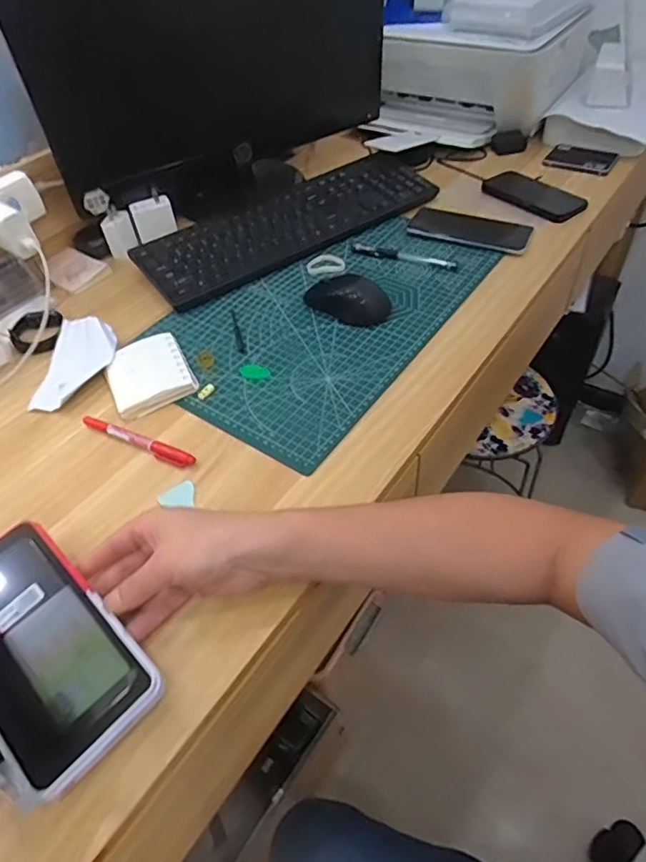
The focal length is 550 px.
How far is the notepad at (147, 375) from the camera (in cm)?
60.4
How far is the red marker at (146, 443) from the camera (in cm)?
54.2
